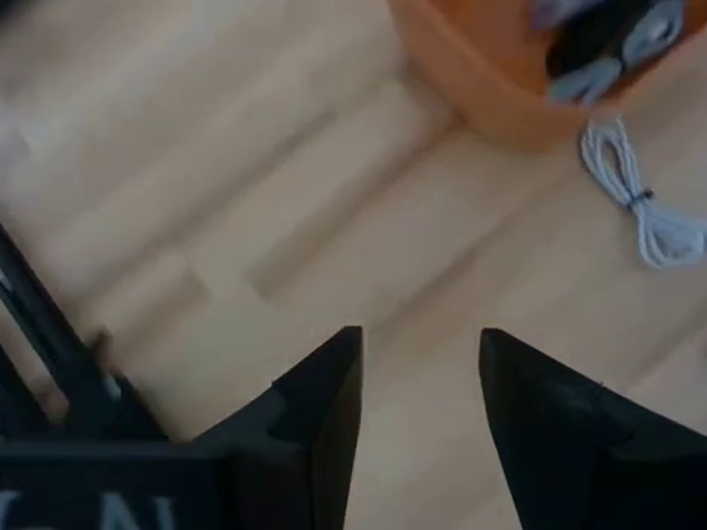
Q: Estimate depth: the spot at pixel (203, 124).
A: I'd say 14.9 inches.
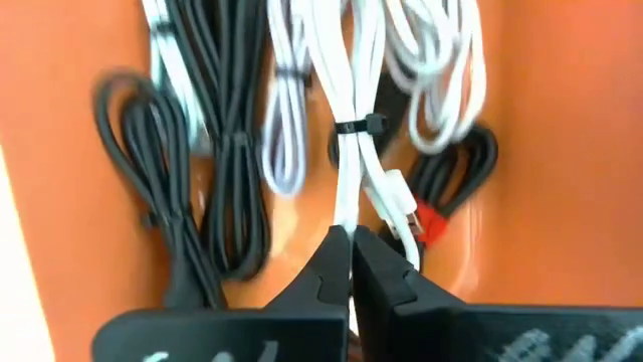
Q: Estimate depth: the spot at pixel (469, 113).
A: I'd say 5.1 inches.
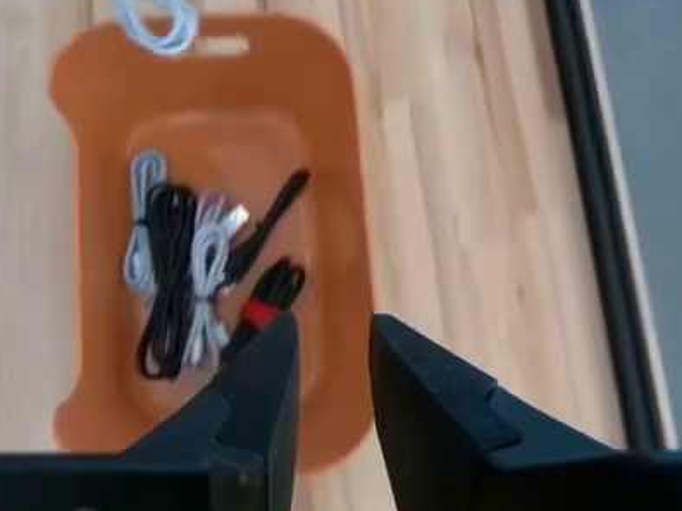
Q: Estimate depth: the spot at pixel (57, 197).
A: I'd say 16.6 inches.
